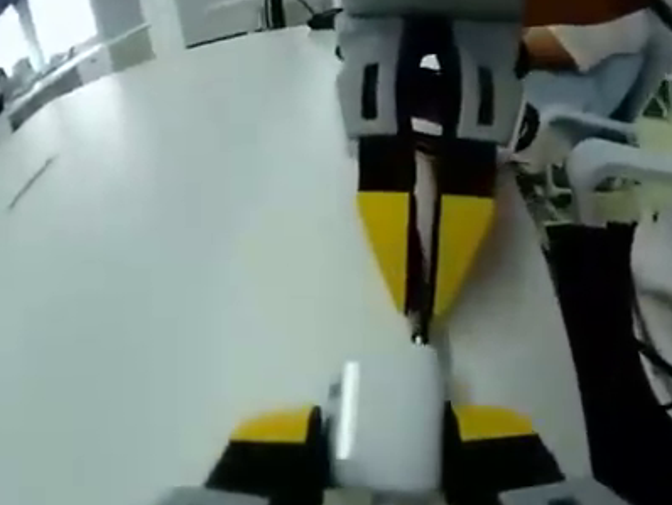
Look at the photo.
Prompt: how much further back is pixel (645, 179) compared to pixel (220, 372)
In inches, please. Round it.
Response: Along the optical axis, pixel (645, 179) is offset behind pixel (220, 372) by 7 inches.

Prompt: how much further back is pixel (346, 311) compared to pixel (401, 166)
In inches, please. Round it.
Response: Along the optical axis, pixel (346, 311) is offset behind pixel (401, 166) by 1 inch.

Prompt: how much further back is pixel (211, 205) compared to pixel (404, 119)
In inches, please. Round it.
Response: Along the optical axis, pixel (211, 205) is offset behind pixel (404, 119) by 4 inches.

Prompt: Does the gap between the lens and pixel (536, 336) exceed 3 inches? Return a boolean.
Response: true

